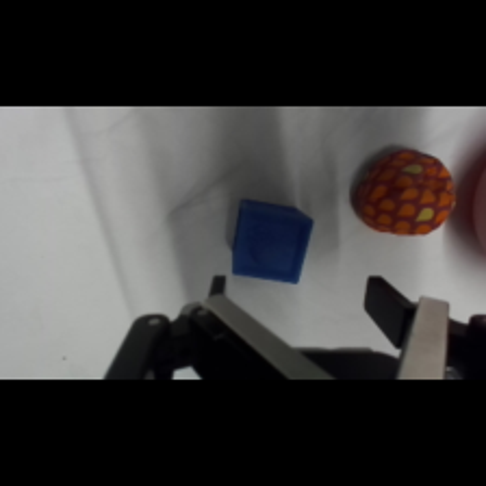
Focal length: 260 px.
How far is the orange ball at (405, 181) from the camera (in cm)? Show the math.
Actual size ≈ 6.9 cm
Endpoints: (405, 150), (405, 233)
Size in the image = 233 − 150 = 83 px
Depth = focal length × actual size / size in the image = 260 × 6.9 / 83 = 21.6 cm
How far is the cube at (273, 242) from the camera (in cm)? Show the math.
Actual size ≈ 5.7 cm
Endpoints: (236, 236), (306, 248)
Size in the image = √((306 − 236)² + (248 − 236)²) = 71 px
Depth = focal length × actual size / size in the image = 260 × 5.7 / 71 = 20.9 cm
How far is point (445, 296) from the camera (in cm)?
28.4
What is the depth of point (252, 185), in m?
0.24
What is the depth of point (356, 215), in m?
0.26
